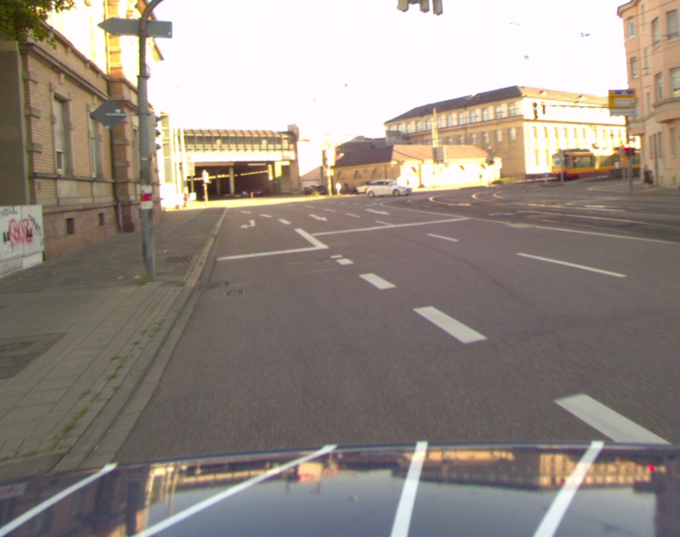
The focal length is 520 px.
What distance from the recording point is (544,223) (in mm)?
15593

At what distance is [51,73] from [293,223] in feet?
37.1

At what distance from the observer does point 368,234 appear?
1679 centimetres

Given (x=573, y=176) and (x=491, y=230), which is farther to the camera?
(x=573, y=176)

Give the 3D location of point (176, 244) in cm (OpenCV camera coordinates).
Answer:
(-495, -90, 1757)

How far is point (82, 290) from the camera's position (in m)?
10.3

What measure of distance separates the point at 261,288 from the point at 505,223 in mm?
9624

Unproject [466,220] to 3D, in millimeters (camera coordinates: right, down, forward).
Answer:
(4711, -1748, 18423)

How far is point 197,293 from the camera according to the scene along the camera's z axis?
10.2 metres

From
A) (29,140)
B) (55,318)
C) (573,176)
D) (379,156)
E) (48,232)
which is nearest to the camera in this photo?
(55,318)

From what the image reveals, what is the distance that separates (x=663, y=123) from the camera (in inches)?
1209

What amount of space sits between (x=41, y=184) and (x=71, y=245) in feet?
7.39

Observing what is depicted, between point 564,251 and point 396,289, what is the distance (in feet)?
14.2

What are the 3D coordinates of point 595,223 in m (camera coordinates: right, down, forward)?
(7.69, -1.28, 14.51)

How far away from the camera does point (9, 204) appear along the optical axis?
43.3ft

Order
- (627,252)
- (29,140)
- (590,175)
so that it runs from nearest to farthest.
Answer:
(627,252) < (29,140) < (590,175)

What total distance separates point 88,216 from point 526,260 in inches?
648

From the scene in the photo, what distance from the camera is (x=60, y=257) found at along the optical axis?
48.5ft

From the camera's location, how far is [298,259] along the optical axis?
42.6 feet

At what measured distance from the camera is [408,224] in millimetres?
18911

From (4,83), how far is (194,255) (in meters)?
5.78

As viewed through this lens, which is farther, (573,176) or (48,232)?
(573,176)

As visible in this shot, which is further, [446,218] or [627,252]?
[446,218]
